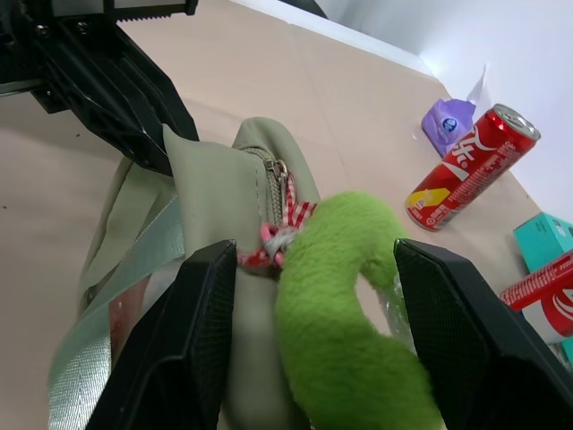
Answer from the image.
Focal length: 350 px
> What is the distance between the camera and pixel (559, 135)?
about 22.6 in
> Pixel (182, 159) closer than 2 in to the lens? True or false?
false
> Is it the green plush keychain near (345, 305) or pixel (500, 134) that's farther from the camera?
pixel (500, 134)
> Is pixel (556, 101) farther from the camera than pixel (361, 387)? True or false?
true
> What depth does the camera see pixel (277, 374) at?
about 3.4 in
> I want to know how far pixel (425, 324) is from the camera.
about 3.2 in
